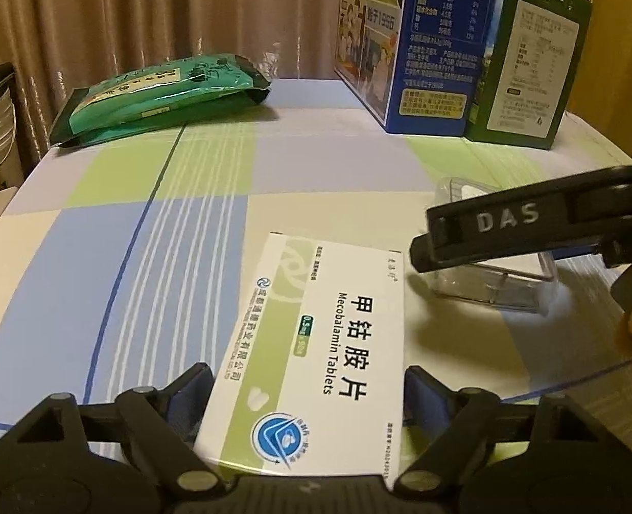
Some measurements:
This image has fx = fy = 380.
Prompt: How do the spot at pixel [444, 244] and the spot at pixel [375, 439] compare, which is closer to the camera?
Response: spot at pixel [375, 439]

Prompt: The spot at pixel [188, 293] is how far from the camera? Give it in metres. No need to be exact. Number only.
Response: 0.19

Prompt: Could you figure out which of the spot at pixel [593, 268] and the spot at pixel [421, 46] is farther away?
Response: spot at pixel [421, 46]

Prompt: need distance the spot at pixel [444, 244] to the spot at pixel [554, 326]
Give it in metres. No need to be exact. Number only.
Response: 0.12

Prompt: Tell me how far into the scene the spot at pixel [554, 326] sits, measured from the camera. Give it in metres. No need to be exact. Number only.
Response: 0.19

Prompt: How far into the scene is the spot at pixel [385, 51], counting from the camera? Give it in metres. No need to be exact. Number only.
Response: 0.33

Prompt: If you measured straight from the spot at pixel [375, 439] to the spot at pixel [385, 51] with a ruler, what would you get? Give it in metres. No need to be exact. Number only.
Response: 0.34

